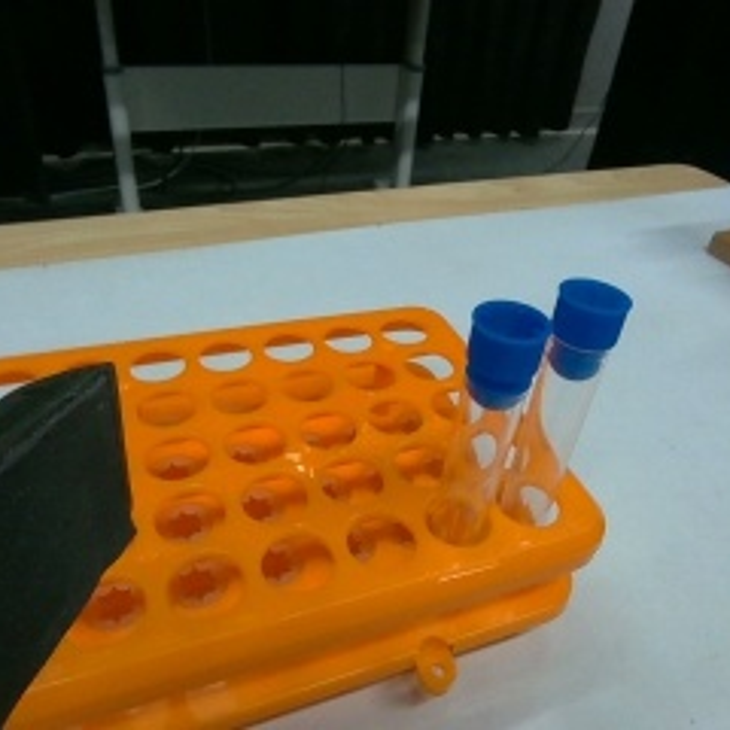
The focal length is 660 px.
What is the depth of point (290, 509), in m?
0.182
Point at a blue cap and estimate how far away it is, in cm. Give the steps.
Location: (509, 326)
Endpoints: (500, 409), (513, 303)
Size in pixels = sqrt((513 - 500)^2 + (409 - 303)^2) = 107 px
True size: about 2.3 cm
Distance = focal length * true size / size in pixels = 660 * 2.3 / 107 = 14.2 cm
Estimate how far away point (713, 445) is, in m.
0.292
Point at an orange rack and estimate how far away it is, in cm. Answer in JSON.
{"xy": [284, 591], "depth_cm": 15.9}
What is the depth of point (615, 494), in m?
0.262
